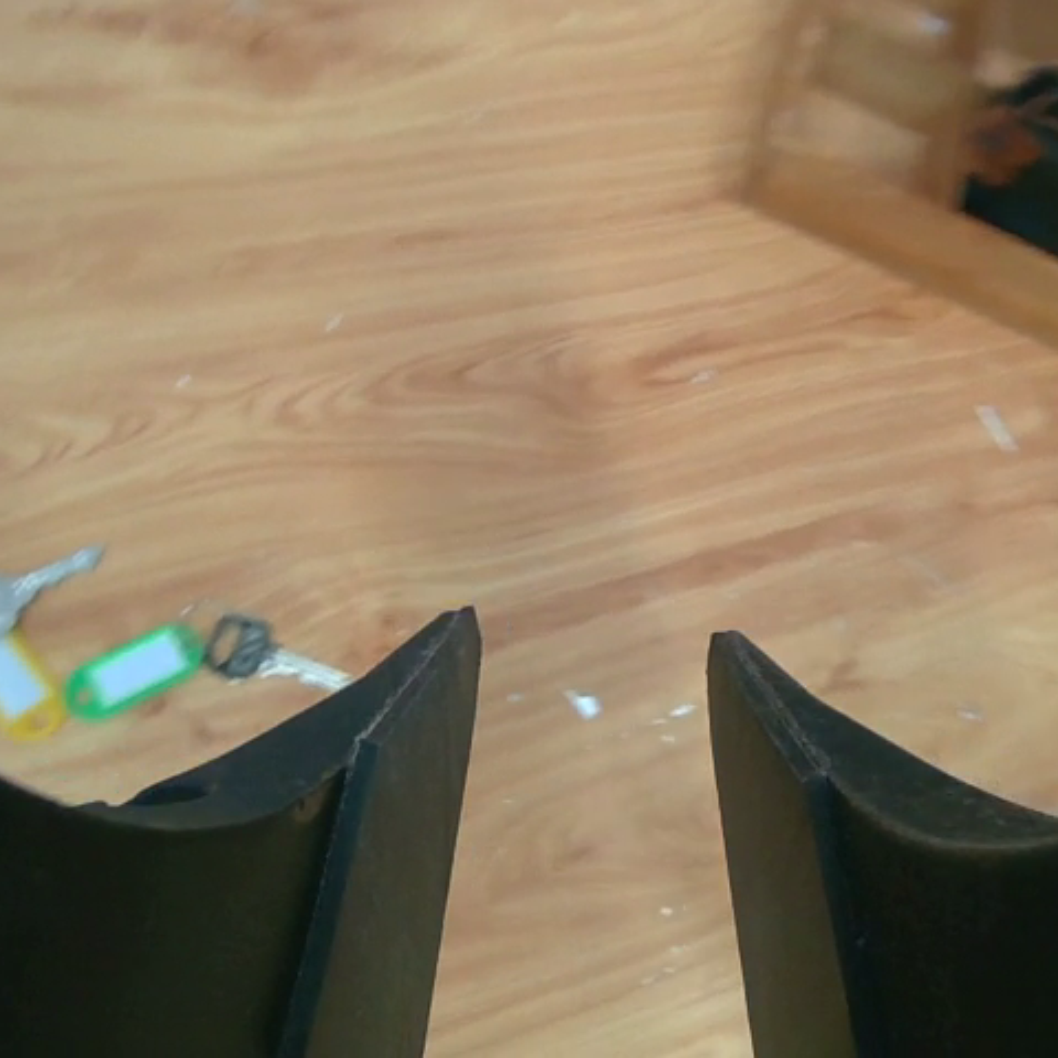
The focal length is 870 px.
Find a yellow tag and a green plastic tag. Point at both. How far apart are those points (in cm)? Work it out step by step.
Yellow tag: at (1, 671), depth: about 30.3 cm
Green plastic tag: at (159, 660), depth: about 31.5 cm
Gap across the image: about 5.1 cm
Depth gap = 31.5 - 30.3 = 1.2 cm
Straight-line distance = sqrt(gap across the image^2 + depth gap^2) = sqrt(5.1^2 + 1.2^2) = 5.2 cm
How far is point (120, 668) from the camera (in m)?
0.31
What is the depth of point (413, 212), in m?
0.39
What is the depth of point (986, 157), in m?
0.39
